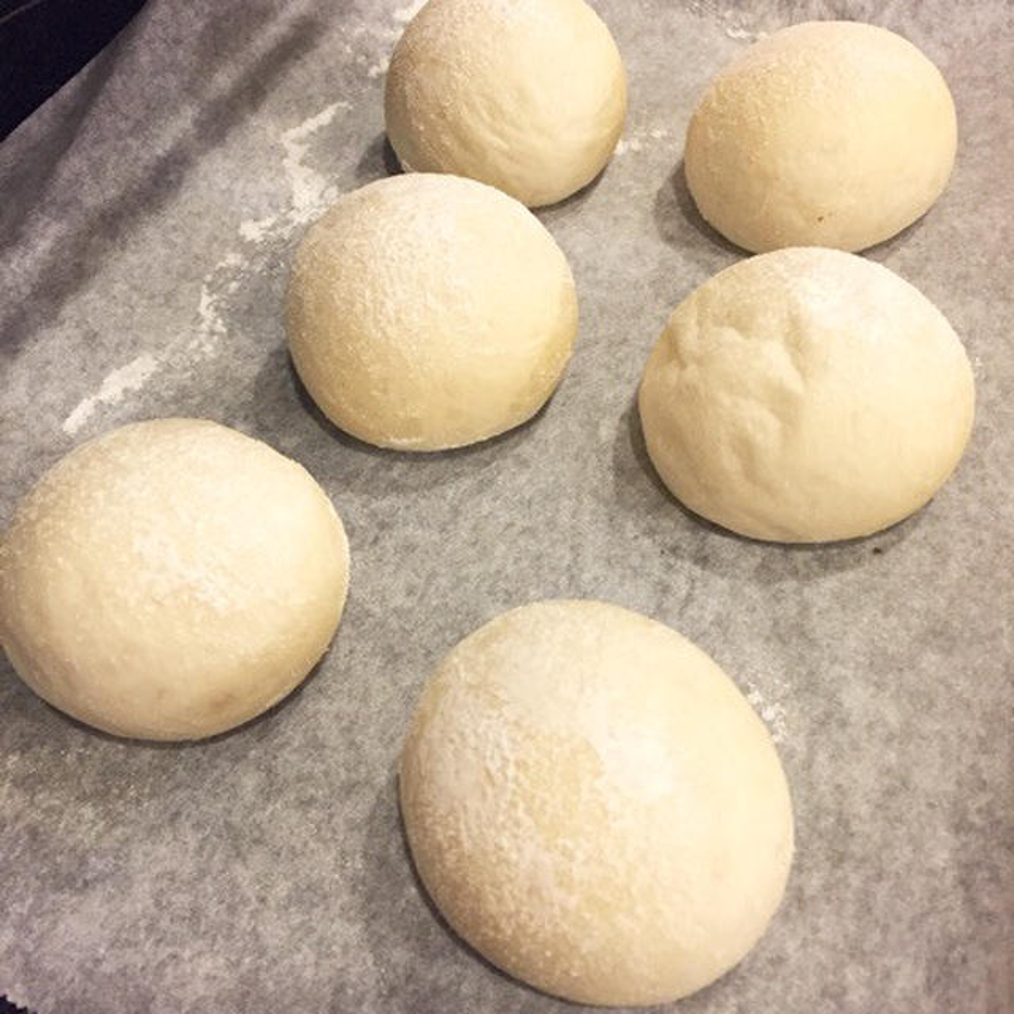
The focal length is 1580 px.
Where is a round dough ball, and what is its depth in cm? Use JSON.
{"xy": [596, 804], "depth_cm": 32.5}
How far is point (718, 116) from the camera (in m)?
0.429
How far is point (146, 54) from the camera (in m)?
0.462
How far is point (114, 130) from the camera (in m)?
0.458
